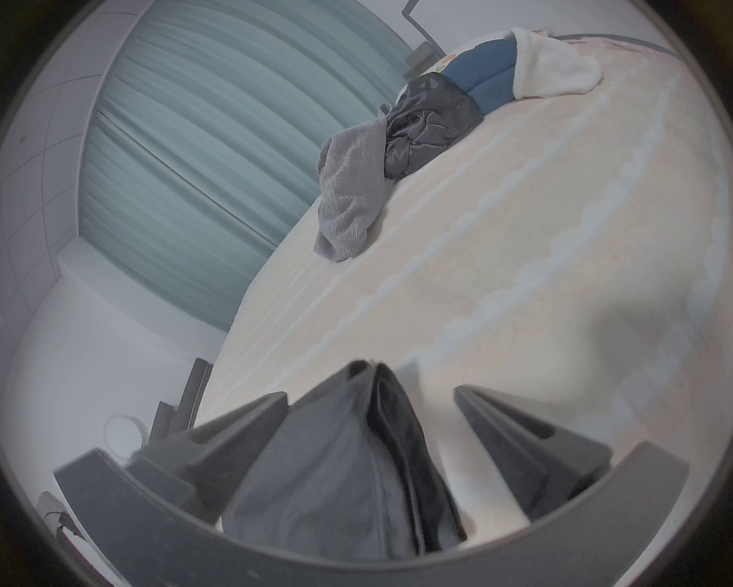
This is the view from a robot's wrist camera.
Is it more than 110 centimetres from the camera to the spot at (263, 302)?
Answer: no
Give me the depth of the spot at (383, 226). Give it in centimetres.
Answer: ~24.1 centimetres
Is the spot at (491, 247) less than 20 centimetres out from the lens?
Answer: yes
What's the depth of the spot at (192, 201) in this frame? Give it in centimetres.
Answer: ~117.0 centimetres
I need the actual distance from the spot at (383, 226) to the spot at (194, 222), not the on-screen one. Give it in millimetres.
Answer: ~1872 millimetres
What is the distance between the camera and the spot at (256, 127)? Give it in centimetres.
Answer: ~94.5 centimetres
